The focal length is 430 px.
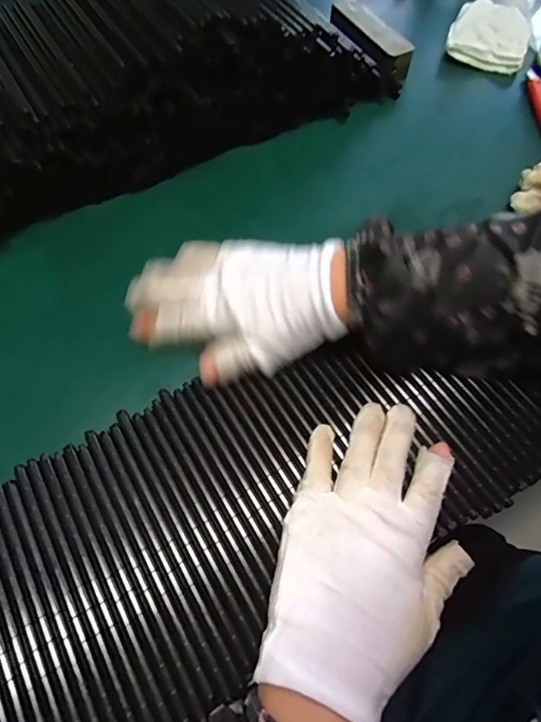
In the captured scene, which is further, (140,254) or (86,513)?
(140,254)

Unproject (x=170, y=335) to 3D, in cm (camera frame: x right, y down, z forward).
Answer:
(-7.2, -1.8, 31.4)

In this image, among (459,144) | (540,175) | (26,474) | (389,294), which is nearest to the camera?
(389,294)

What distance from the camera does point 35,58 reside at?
1.221 ft

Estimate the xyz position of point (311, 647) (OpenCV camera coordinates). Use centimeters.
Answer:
(2.0, 13.7, 21.0)

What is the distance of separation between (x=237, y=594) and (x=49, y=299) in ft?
0.945

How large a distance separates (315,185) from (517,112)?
0.243m

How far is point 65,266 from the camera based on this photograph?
15.21 inches

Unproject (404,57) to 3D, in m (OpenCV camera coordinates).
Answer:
(0.145, -0.330, 0.461)

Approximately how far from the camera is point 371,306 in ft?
0.864

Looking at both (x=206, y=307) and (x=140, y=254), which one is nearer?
(x=206, y=307)

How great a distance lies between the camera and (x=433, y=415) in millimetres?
299

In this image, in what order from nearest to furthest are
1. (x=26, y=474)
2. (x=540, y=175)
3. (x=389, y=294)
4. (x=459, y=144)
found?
(x=389, y=294)
(x=26, y=474)
(x=540, y=175)
(x=459, y=144)

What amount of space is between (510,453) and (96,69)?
43.3 centimetres

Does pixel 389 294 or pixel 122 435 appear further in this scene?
pixel 122 435

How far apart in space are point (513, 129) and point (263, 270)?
0.355 metres

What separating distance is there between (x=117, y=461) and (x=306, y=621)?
0.498ft

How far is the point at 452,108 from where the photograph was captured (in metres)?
0.480

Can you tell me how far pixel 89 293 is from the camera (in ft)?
1.296

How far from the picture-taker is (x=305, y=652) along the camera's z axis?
20.9 cm

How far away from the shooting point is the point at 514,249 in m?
0.238

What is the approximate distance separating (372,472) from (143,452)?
0.490ft

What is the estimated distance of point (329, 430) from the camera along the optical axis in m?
0.289
